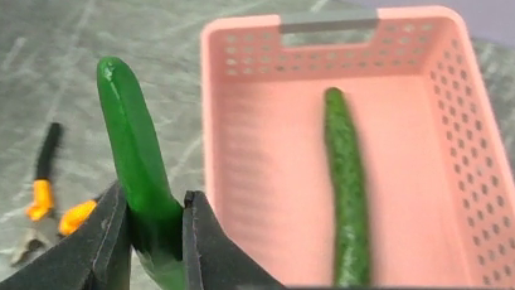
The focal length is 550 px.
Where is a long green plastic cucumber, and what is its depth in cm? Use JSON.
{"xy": [156, 209], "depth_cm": 12.5}
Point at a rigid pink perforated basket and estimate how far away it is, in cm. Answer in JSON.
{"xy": [450, 231], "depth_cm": 43.8}
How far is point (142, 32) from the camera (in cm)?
56.3
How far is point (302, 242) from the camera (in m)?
0.444
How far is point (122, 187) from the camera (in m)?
0.127
